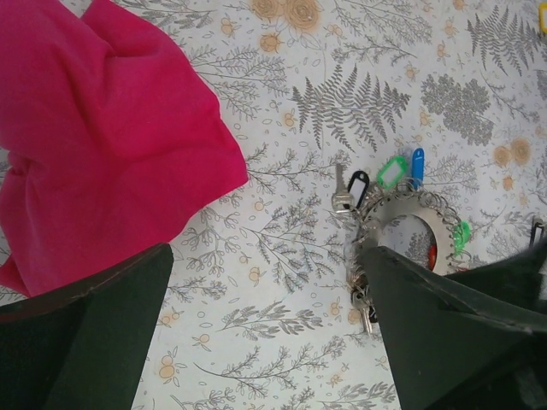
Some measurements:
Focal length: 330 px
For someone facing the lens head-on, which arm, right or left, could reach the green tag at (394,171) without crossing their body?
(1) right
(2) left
(2)
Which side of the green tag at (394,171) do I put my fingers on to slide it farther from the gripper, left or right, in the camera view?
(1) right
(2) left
(2)
